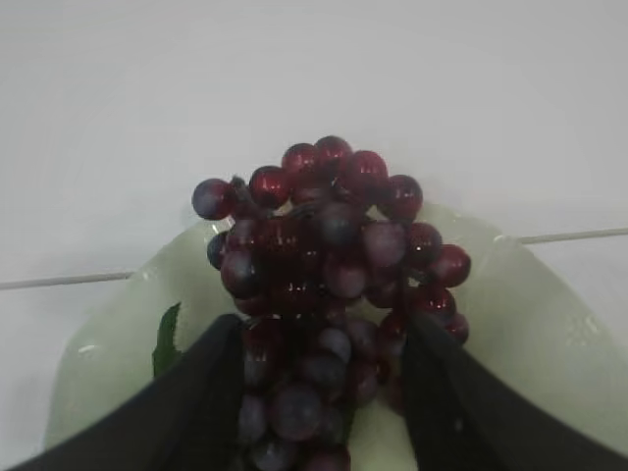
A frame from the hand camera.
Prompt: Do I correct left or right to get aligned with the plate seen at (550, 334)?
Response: Right

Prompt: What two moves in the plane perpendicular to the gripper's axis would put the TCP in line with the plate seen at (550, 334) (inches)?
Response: 3.8in to the right, 1.8in down

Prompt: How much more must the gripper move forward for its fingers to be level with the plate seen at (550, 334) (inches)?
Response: 2.9in

